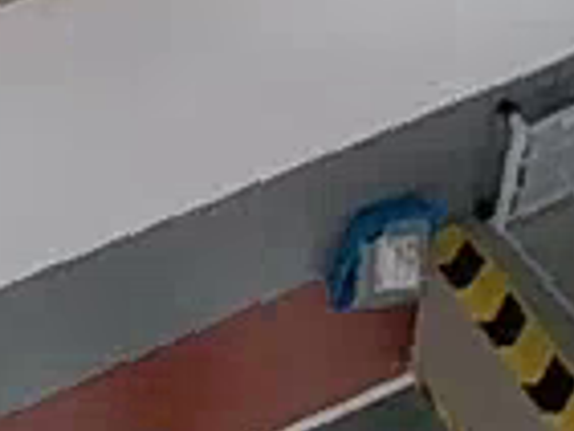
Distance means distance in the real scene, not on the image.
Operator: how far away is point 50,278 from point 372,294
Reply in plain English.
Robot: Straight-line distance, point 372,294 to point 50,278: 0.82 m.
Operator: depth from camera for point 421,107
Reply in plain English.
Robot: Along the camera's viewing axis, point 421,107 is 0.55 m out.
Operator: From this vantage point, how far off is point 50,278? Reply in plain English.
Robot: From where the picture was taken, point 50,278 is about 1.82 m away.
